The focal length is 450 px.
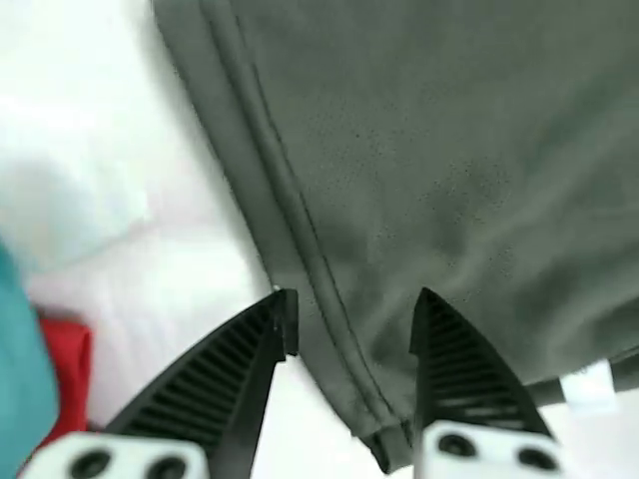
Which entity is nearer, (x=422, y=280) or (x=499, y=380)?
(x=499, y=380)

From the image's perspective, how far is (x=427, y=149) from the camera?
0.416ft

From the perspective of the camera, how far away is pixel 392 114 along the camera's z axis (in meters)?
0.122

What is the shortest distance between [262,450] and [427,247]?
110mm

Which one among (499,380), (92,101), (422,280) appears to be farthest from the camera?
(422,280)

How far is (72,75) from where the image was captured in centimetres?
11.5

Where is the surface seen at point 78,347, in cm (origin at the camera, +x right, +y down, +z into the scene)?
(-7.6, 3.4, 14.3)

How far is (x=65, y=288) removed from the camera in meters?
0.145

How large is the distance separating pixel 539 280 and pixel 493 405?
76mm

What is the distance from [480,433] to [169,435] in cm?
5.4

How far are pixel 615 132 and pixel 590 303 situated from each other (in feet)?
0.191

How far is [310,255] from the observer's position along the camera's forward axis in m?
0.142

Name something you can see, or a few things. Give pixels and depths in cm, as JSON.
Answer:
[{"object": "dark grey cotton shirt", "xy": [419, 150], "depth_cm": 12.7}]

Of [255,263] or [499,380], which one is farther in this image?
[255,263]

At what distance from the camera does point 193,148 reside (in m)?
0.125

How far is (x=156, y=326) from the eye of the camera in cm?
15.4

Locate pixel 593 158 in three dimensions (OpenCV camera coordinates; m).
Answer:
(0.077, -0.023, 0.128)

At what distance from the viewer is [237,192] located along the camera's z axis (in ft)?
0.430
